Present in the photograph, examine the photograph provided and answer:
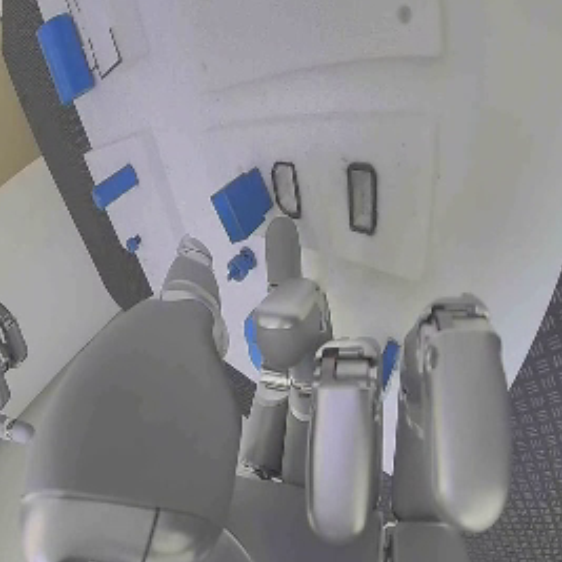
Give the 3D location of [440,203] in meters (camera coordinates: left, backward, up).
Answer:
(-0.060, -0.098, 0.024)

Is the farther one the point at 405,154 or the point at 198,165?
the point at 198,165

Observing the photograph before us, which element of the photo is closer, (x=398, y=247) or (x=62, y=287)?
(x=398, y=247)

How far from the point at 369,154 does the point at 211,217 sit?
0.356ft

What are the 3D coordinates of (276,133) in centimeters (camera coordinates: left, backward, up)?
(0.1, -12.3, 5.3)

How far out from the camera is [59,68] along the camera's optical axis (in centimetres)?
16.5

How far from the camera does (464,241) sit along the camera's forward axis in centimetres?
9.9

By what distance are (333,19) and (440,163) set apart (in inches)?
2.14

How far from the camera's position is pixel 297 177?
0.417 ft

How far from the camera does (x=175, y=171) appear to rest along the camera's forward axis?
180mm

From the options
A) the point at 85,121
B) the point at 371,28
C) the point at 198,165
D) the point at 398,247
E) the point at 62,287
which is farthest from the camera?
the point at 62,287

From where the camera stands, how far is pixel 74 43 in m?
0.168

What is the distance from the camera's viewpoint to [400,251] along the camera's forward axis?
11.4 centimetres

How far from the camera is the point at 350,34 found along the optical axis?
87 millimetres

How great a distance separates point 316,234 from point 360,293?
32 millimetres

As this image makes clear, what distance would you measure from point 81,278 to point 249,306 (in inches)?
45.99

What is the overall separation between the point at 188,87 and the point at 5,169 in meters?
1.264

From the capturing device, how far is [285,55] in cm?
10.4

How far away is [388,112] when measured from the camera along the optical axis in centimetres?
9.4

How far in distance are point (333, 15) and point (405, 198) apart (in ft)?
0.193

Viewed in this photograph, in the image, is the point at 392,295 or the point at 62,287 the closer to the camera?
the point at 392,295

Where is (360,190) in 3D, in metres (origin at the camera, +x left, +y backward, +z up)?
(-0.032, -0.112, 0.029)

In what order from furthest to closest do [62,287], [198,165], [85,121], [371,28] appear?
[62,287], [85,121], [198,165], [371,28]
